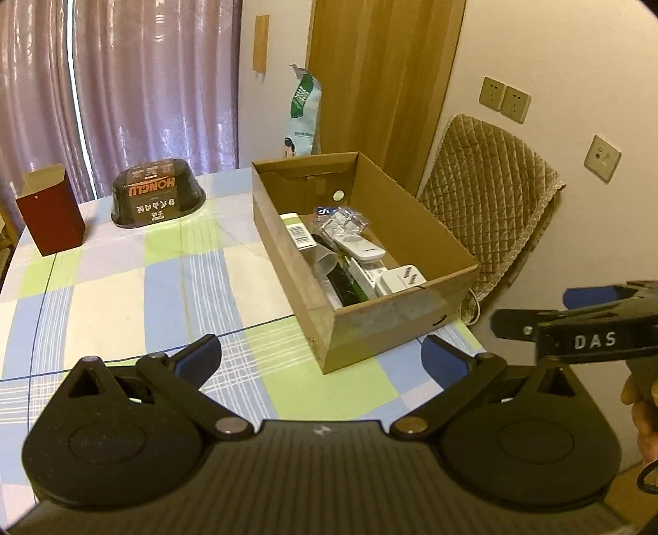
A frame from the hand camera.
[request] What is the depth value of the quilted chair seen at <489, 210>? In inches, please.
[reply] The distance between the lens and the quilted chair seen at <489, 210> is 29.7 inches.
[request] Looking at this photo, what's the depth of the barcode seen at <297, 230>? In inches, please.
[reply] In this image, the depth of the barcode seen at <297, 230> is roughly 14.6 inches.
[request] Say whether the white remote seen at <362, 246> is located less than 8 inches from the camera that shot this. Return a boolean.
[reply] False
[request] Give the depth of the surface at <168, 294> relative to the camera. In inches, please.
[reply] The z-distance from the camera to the surface at <168, 294> is 16.8 inches.
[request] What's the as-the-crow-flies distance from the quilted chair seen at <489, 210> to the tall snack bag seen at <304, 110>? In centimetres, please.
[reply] Straight-line distance, the quilted chair seen at <489, 210> to the tall snack bag seen at <304, 110>: 56.1 centimetres.
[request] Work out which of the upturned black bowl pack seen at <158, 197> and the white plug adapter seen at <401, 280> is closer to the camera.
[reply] In the depth comparison of the upturned black bowl pack seen at <158, 197> and the white plug adapter seen at <401, 280>, the closer one is the white plug adapter.
